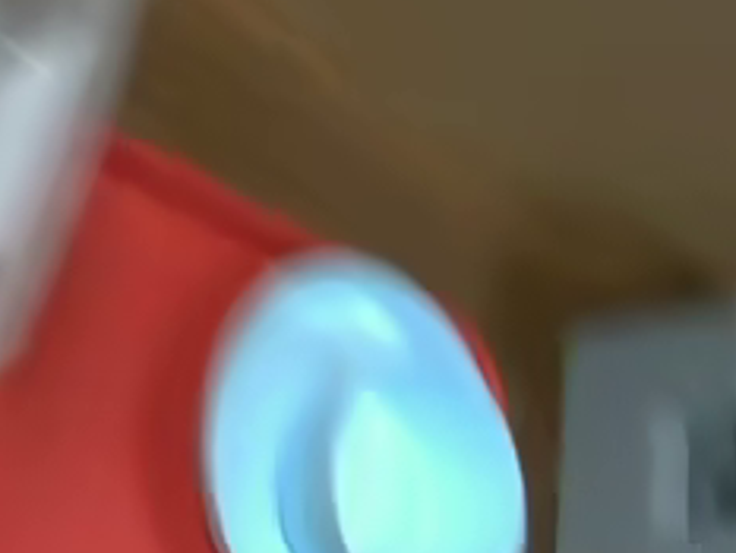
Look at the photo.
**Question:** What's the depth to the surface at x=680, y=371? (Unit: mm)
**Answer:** 573 mm

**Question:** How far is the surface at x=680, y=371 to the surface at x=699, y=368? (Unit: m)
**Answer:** 0.010 m

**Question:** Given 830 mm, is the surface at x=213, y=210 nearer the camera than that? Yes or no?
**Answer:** yes

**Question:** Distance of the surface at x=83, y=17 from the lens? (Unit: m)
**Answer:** 0.313 m

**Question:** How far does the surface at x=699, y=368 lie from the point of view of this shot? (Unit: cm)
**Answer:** 56.6 cm

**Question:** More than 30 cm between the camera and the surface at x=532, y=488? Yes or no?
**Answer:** yes

